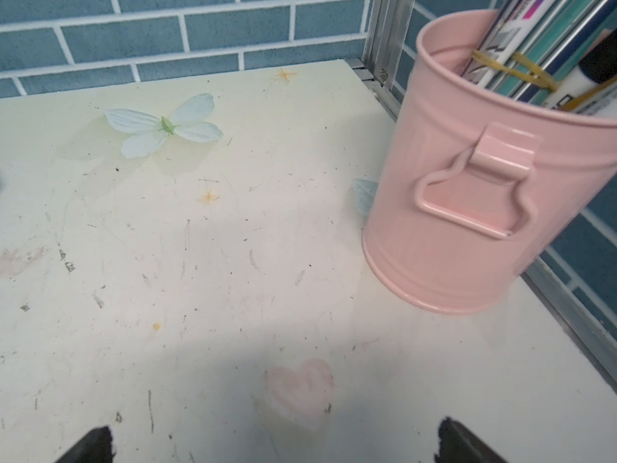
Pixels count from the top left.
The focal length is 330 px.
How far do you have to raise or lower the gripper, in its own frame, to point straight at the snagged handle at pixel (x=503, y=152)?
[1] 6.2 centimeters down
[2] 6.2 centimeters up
2

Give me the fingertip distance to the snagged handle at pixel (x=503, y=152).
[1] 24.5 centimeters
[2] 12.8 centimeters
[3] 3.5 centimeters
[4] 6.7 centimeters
2

